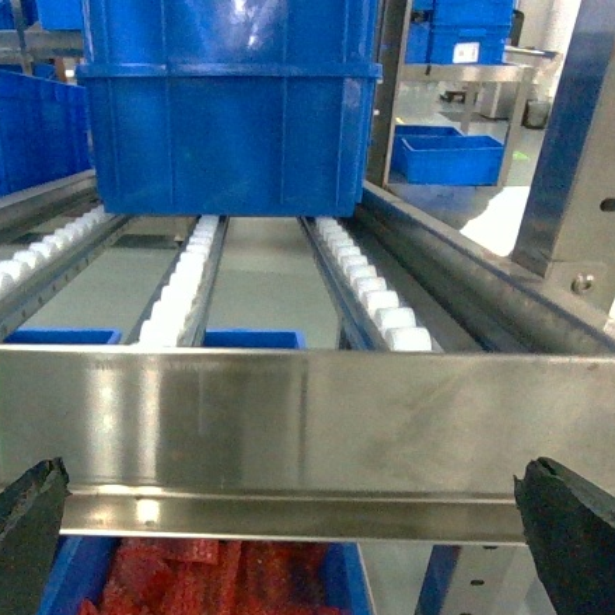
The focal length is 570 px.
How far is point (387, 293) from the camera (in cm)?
36.9
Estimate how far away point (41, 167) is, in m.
0.846
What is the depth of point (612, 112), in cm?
29.1
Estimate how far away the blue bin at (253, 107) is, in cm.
64.7
